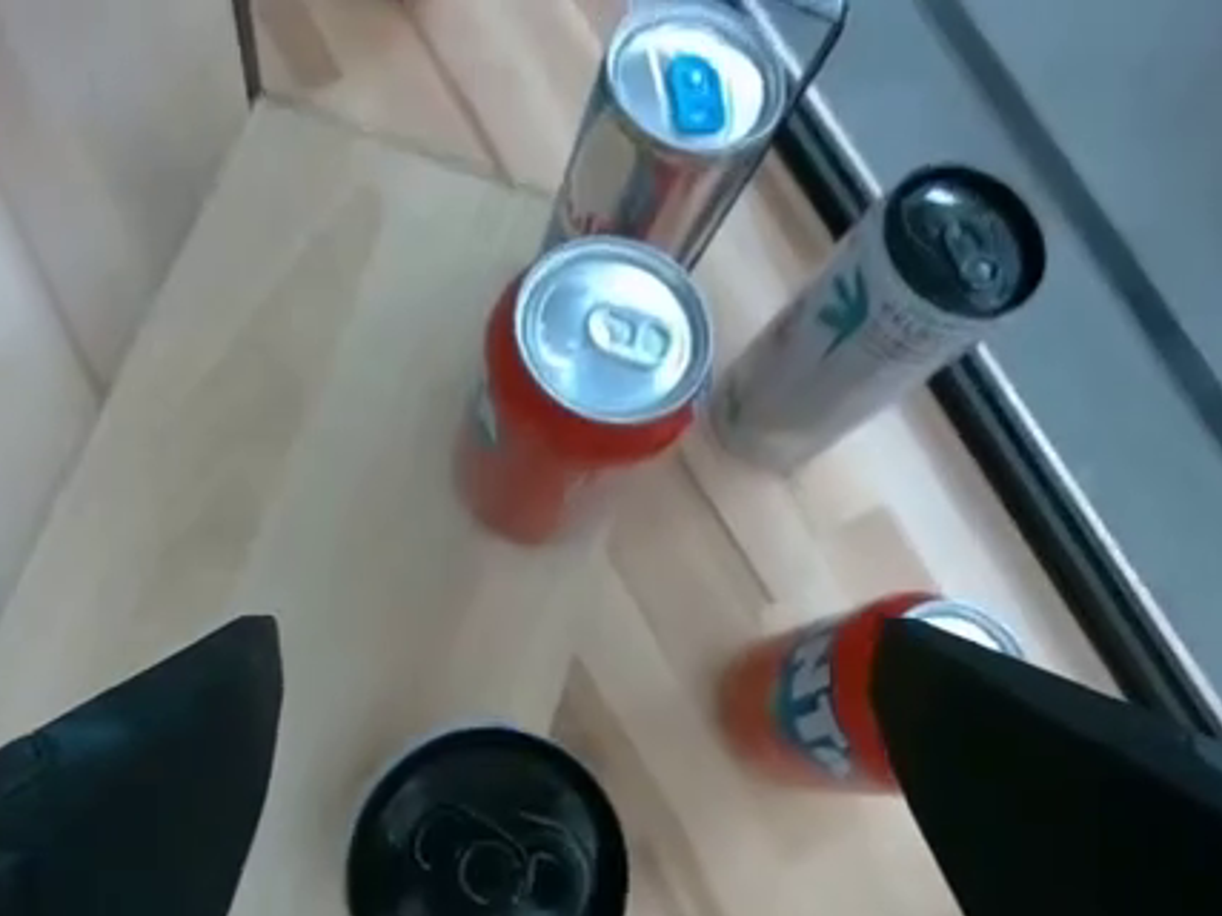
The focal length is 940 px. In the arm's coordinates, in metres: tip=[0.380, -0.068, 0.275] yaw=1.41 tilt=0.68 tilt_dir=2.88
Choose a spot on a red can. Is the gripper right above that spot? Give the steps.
Red can: at (799, 728)
Going straight down, the gripper lands at: (532, 729)
Gap right in the image ≈ 0.105 m
Gap up in the image ≈ 0.012 m
Image right, in the arm's axes = (cos(yaw), sin(yaw)) = (cos(1.41), sin(1.41)) = (0.160, 0.987)
Image up, in the arm's axes = (-sin(yaw), cos(yaw)) = (-0.987, 0.160)
Move = gap right · image right + gap up · image up = 0.105 · (0.160, 0.987) + 0.012 · (-0.987, 0.160) = (0.005, 0.106) m
New position = tip + move = (0.380, -0.068) + (0.005, 0.106) = (0.385, 0.038) m
Distance to move = √(0.005² + 0.106²) = 0.106 m
Lined up (within 0.02 m)? 0.106 ≥ 0.02, so no
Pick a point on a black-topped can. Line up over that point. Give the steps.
Black-topped can: at (490, 843)
Going straight down, the gripper lands at: (532, 729)
Gap right in the image ≈ -0.008 m
Gap up in the image ≈ -0.022 m
Image right, in the arm's axes = (cos(yaw), sin(yaw)) = (cos(1.41), sin(1.41)) = (0.160, 0.987)
Image up, in the arm's axes = (-sin(yaw), cos(yaw)) = (-0.987, 0.160)
Move = gap right · image right + gap up · image up = -0.008 · (0.160, 0.987) + (-0.022) · (-0.987, 0.160) = (0.020, -0.011) m
New position = tip + move = (0.380, -0.068) + (0.020, -0.011) = (0.400, -0.079) m
Distance to move = √(0.020² + (-0.011)²) = 0.023 m
Lined up to begin with (within 0.02 m)? 0.023 ≥ 0.02, so no
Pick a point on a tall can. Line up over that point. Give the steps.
Tall can: at (934, 267)
Going straight down, the gripper lands at: (532, 729)
Gap right in the image ≈ 0.130 m
Gap up in the image ≈ 0.145 m
Image right, in the arm's axes = (cos(yaw), sin(yaw)) = (cos(1.41), sin(1.41)) = (0.160, 0.987)
Image up, in the arm's axes = (-sin(yaw), cos(yaw)) = (-0.987, 0.160)
Move = gap right · image right + gap up · image up = 0.130 · (0.160, 0.987) + 0.145 · (-0.987, 0.160) = (-0.122, 0.152) m
New position = tip + move = (0.380, -0.068) + (-0.122, 0.152) = (0.258, 0.084) m
Distance to move = √((-0.122)² + 0.152²) = 0.195 m
Lined up to begin with (within 0.02 m)? 0.195 ≥ 0.02, so no
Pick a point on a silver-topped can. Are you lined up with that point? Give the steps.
Silver-topped can: at (693, 84)
Going straight down, the gripper lands at: (532, 729)
Gap right in the image ≈ 0.047 m
Gap up in the image ≈ 0.178 m
Image right, in the arm's axes = (cos(yaw), sin(yaw)) = (cos(1.41), sin(1.41)) = (0.160, 0.987)
Image up, in the arm's axes = (-sin(yaw), cos(yaw)) = (-0.987, 0.160)
Move = gap right · image right + gap up · image up = 0.047 · (0.160, 0.987) + 0.178 · (-0.987, 0.160) = (-0.168, 0.075) m
New position = tip + move = (0.380, -0.068) + (-0.168, 0.075) = (0.212, 0.007) m
Distance to move = √((-0.168)² + 0.075²) = 0.184 m
Lined up (within 0.02 m)? 0.184 ≥ 0.02, so no
